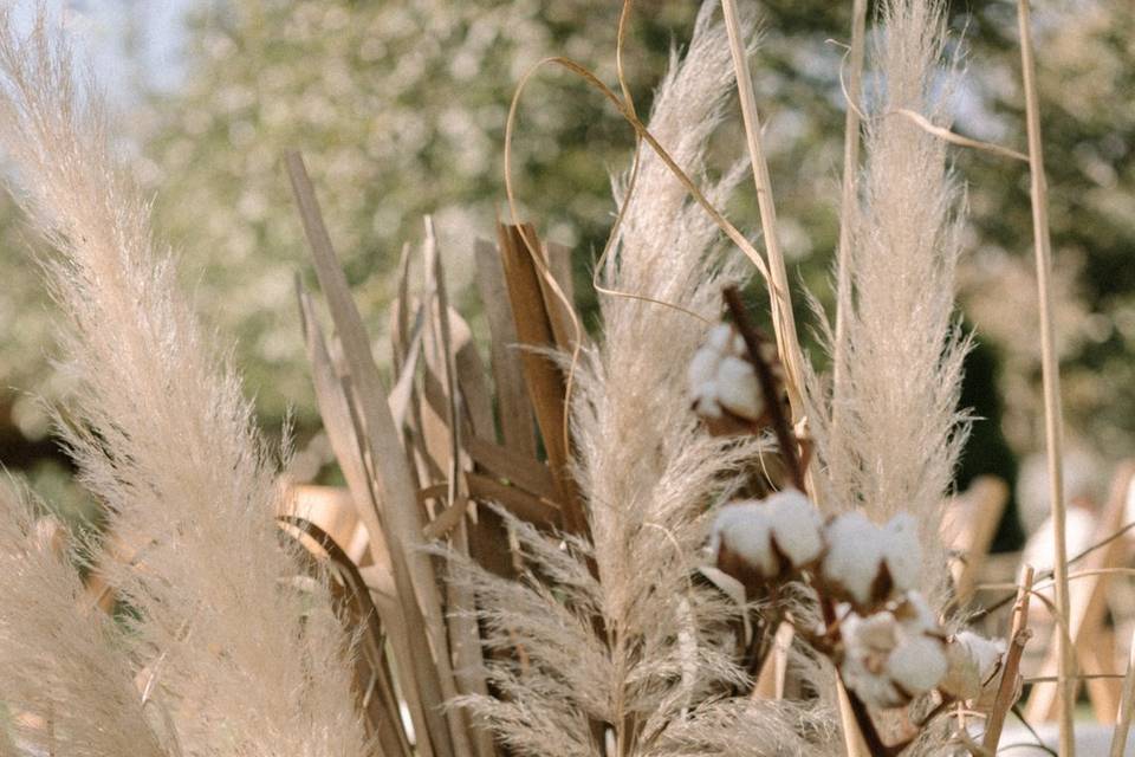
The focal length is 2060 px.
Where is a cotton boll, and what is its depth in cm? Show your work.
Pixel: (725, 383)
Endpoints: (714, 327), (734, 432)
Size in the image = sqrt((734 - 714)^2 + (432 - 327)^2) = 107 px
True size: about 4.8 cm
Distance from the camera = focal length * true size / size in the image = 2060 * 4.8 / 107 = 92.4 cm
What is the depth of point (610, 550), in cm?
124.0
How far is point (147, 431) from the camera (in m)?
1.15
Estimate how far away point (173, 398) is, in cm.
116.4
